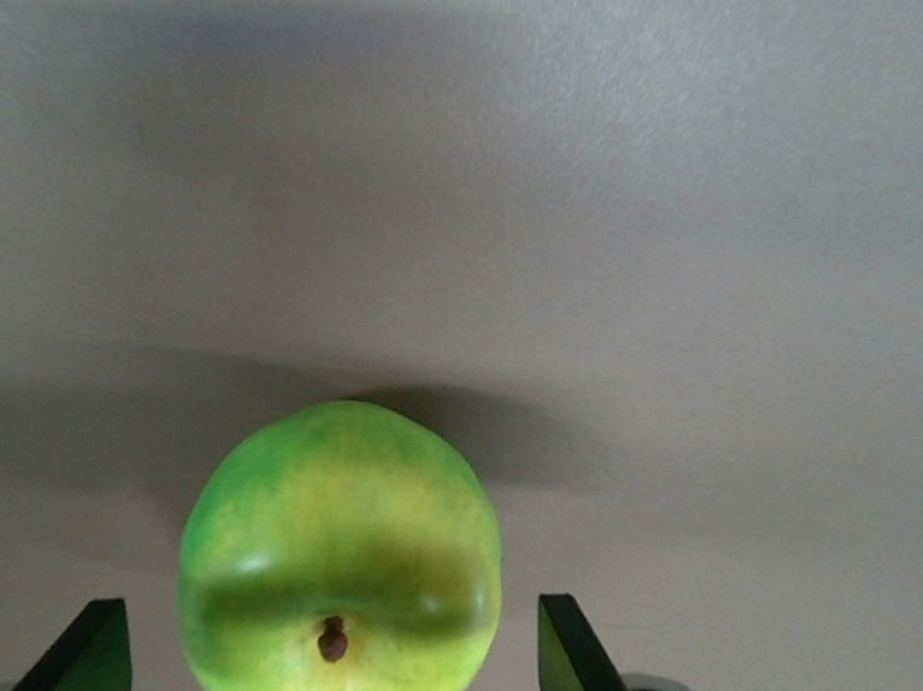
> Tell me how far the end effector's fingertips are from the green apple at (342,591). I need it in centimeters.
2.1 cm
